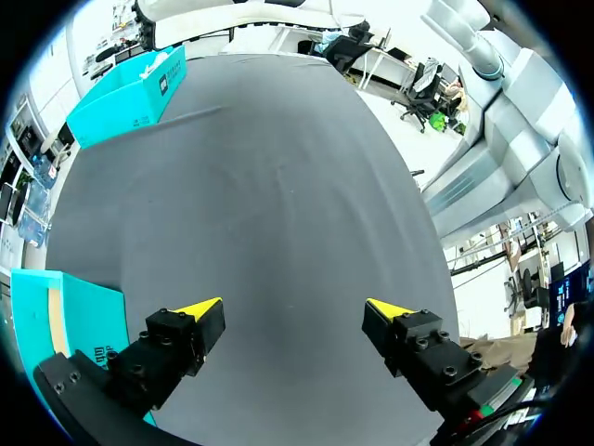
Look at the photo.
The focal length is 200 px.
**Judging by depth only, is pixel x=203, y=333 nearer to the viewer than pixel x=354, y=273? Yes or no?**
Yes

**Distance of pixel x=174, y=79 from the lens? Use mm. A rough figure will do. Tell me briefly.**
Close to 392 mm.

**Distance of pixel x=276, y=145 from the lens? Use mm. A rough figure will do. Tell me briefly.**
About 386 mm from the camera.

